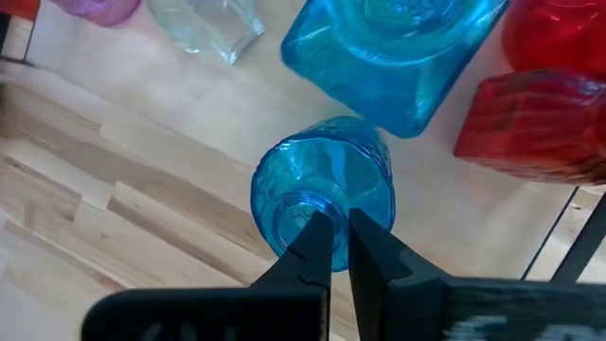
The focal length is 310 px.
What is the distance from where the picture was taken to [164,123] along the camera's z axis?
0.760 feet

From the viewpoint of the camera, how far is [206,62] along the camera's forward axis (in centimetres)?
22.1

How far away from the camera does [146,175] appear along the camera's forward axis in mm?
399

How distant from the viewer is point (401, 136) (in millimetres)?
122

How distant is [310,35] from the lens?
0.114 m

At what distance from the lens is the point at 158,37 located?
22.4cm

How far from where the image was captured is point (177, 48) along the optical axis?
223 millimetres

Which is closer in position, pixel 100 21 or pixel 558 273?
pixel 558 273

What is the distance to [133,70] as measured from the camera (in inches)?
9.06

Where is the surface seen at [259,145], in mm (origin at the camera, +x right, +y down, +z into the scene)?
(-35, -19, 221)

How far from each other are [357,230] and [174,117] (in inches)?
7.56

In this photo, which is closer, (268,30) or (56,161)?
(268,30)

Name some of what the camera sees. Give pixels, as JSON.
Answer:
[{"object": "teal-blue ribbed glass vase", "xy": [322, 193]}]

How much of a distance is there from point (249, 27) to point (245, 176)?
0.656 ft

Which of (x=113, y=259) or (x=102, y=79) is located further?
(x=113, y=259)

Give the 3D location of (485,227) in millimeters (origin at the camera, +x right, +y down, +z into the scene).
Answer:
(117, 37, 203)

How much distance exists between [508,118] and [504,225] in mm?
88

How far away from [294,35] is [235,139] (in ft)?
0.391
